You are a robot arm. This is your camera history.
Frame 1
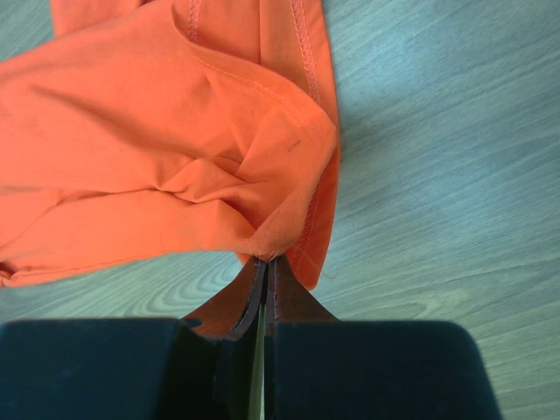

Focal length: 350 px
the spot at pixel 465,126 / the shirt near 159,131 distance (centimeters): 20
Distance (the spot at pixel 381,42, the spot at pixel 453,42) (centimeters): 4
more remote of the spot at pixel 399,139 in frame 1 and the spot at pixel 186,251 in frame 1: spot at pixel 186,251 in frame 1
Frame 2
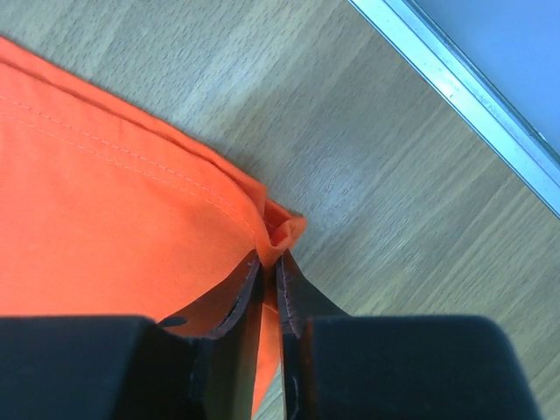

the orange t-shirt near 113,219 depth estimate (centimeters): 14
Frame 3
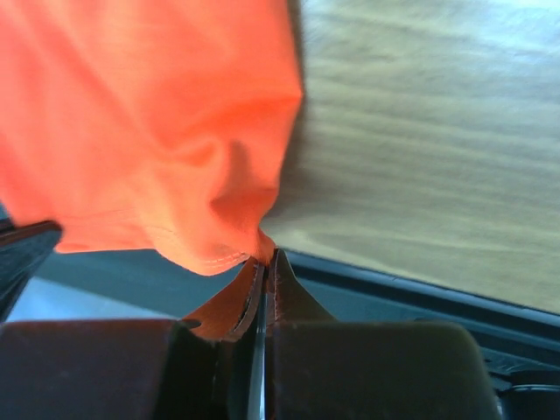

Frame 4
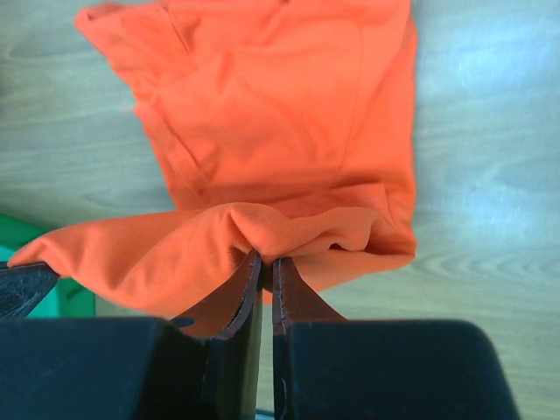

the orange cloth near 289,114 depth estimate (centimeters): 26
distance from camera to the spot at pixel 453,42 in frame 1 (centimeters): 19
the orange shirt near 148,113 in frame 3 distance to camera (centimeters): 13
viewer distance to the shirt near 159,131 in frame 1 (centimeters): 24
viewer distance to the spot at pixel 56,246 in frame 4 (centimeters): 17
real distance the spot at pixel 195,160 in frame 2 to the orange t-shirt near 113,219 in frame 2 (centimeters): 4
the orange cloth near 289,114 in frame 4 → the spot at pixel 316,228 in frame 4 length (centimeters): 12
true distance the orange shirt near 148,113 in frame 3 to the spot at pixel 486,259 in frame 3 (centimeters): 16
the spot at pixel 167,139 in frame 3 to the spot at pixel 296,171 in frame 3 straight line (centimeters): 5
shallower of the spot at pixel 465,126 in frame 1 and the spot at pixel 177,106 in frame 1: spot at pixel 465,126 in frame 1
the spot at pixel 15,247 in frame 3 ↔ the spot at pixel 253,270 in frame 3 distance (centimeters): 14
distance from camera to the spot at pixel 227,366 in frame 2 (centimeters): 7
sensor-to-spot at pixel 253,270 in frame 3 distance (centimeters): 12
